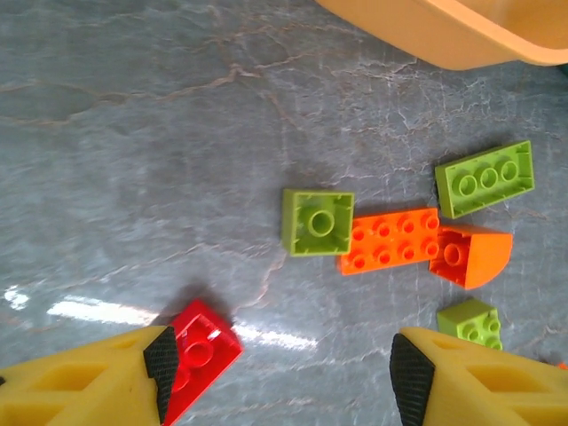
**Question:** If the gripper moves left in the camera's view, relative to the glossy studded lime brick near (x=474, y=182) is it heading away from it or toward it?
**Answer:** Away from it.

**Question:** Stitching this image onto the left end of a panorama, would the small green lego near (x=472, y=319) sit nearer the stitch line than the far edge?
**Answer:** Yes.

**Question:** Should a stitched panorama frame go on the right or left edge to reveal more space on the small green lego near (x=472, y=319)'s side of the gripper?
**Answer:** Right.

